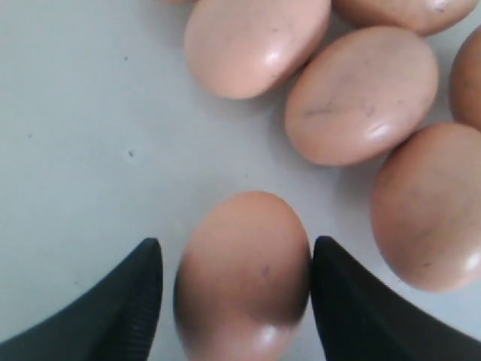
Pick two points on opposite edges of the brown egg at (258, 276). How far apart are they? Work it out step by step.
Real size: about 3.7 cm
Edges: (176, 276), (308, 276)
Size in pixels = 308 - 176 = 132 px
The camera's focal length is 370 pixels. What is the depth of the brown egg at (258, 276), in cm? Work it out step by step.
Depth = focal length * real size / size in pixels = 370 * 3.7 / 132 = 10.4 cm
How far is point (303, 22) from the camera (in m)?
0.115
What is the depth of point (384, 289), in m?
0.088
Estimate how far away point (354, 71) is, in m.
0.113
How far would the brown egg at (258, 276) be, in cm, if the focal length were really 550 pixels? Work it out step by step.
Depth = focal length * real size / size in pixels = 550 * 3.7 / 132 = 15.4 cm
